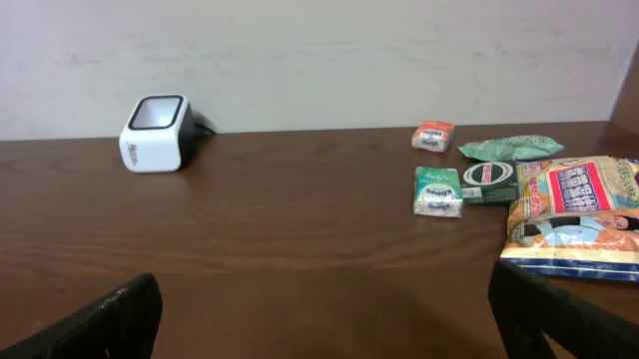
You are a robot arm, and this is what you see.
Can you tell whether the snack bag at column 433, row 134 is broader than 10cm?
no
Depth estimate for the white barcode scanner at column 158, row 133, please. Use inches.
Depth: 18.5in.
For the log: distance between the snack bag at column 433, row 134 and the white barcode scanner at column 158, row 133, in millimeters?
About 421mm apart.
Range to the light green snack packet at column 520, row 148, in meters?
I'd say 0.480m.
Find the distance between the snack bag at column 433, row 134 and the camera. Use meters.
Roughly 0.518m.
